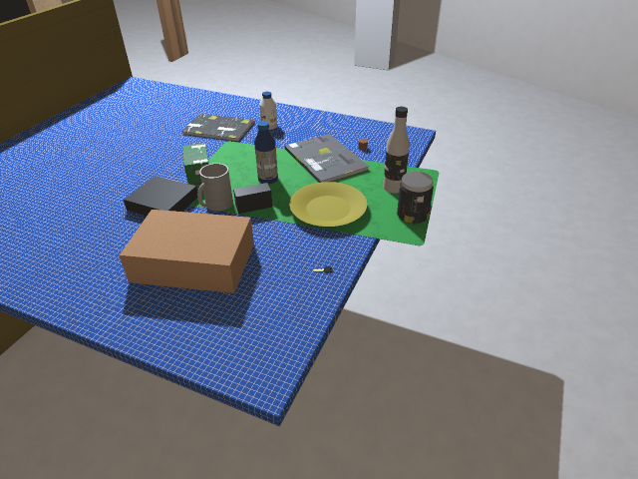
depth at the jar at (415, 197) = 1.2 m.
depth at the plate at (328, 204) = 1.3 m.
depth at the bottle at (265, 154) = 1.3 m.
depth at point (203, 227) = 1.1 m.
